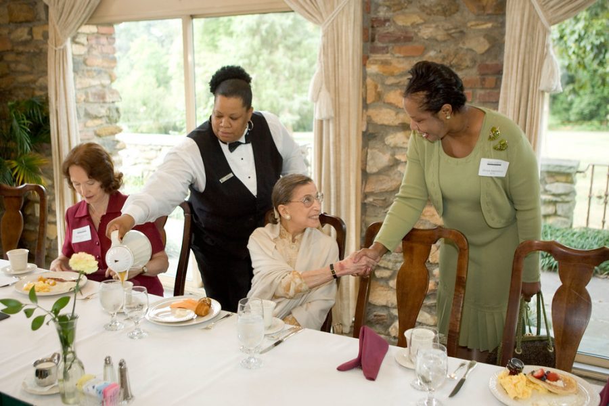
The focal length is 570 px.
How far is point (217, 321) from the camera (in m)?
1.820
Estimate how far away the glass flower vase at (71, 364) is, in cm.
135.6
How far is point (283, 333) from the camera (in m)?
1.754
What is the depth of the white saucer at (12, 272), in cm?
241.0
